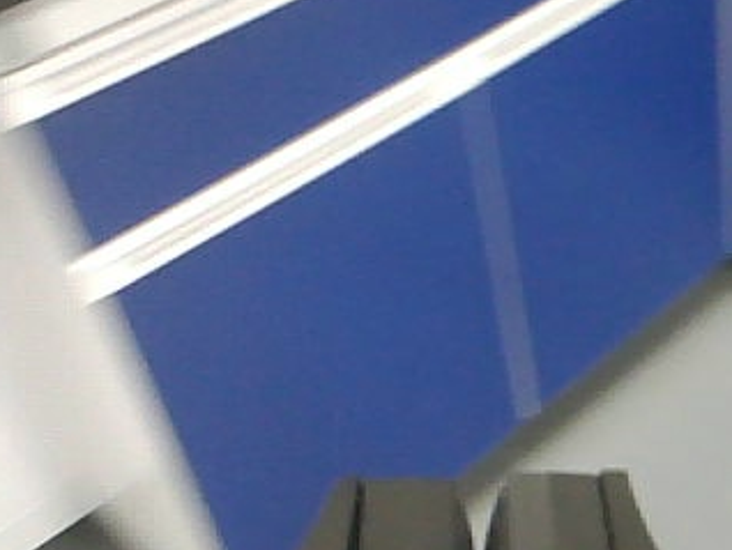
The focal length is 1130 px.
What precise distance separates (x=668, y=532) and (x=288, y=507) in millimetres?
412

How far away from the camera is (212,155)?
85.7cm

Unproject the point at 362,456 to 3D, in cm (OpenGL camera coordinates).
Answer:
(-0.2, -17.1, -107.1)

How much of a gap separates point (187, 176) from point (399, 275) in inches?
9.51

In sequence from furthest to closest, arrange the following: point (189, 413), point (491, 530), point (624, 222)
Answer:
point (624, 222) > point (189, 413) > point (491, 530)

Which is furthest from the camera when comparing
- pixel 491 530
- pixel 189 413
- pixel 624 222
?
pixel 624 222

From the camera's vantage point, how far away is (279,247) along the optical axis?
3.027 feet

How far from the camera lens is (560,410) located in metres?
1.33

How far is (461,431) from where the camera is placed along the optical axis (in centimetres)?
115.1

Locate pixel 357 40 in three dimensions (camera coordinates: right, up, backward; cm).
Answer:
(-0.6, 18.6, -90.2)

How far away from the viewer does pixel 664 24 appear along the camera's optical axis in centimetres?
113.5

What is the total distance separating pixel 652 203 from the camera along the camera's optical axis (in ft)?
4.02

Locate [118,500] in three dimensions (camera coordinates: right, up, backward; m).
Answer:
(-0.238, -0.220, -1.138)

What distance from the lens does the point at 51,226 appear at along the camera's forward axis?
80.1cm

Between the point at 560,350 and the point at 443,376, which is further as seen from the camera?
the point at 560,350

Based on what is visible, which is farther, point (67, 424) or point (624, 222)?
point (624, 222)

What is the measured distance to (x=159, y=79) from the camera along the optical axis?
809mm

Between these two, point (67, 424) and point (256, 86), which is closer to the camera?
point (256, 86)

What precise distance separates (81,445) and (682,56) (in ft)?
2.35

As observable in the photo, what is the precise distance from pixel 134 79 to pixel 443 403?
1.557 feet

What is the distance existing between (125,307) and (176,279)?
43 millimetres

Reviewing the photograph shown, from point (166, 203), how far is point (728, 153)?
2.373 ft

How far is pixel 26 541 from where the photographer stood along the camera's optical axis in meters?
1.29
